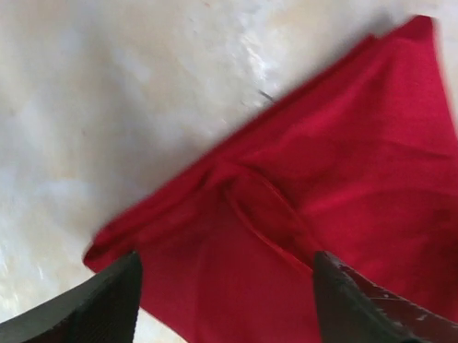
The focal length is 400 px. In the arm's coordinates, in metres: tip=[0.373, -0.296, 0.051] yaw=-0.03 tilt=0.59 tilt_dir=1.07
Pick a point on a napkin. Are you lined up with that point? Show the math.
Napkin: pixel (375, 165)
Spot straight below the gripper: (206, 229)
Offset right in the image ≈ 0.082 m
Offset up in the image ≈ 0.024 m
Image right, in the arm's axes = (cos(yaw), sin(yaw)) = (cos(-0.03), sin(-0.03)) = (1.000, -0.030)
Image up, in the arm's axes = (-sin(yaw), cos(yaw)) = (0.030, 1.000)
Move = offset right × image right + offset up × image up = 0.082 × (1.000, -0.030) + 0.024 × (0.030, 1.000) = (0.083, 0.022) m
Goal = tip + move = (0.373, -0.296) + (0.083, 0.022) = (0.456, -0.274) m
Distance to move = √(0.083² + 0.022²) = 0.086 m
Lined up (within 0.02 m)? 0.086 ≥ 0.02, so no
